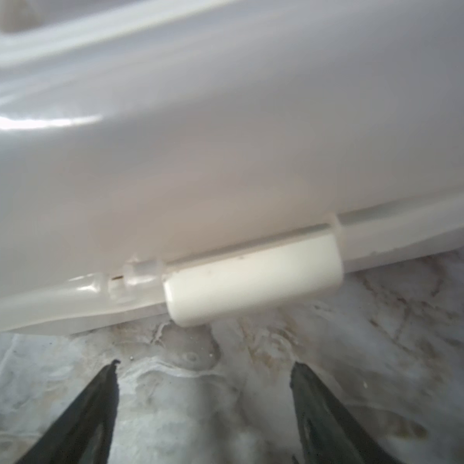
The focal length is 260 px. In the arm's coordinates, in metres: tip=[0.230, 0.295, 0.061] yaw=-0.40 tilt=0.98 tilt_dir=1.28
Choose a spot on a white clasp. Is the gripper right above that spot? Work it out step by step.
White clasp: pixel (254, 281)
Spot straight below the gripper: (220, 381)
Offset right in the picture ≈ 0.019 m
Offset up in the picture ≈ 0.020 m
Picture right, in the arm's axes = (cos(yaw), sin(yaw)) = (cos(-0.40), sin(-0.40)) = (0.921, -0.389)
Picture up, in the arm's axes = (-sin(yaw), cos(yaw)) = (0.389, 0.921)
Move = offset right * picture right + offset up * picture up = 0.019 * (0.921, -0.389) + 0.020 * (0.389, 0.921) = (0.025, 0.011) m
Target = tip + move = (0.230, 0.295) + (0.025, 0.011) = (0.255, 0.306) m
Length of the move = sqrt(0.025^2 + 0.011^2) = 0.027 m
Lined up (within 0.02 m)? 0.027 >= 0.02, so no
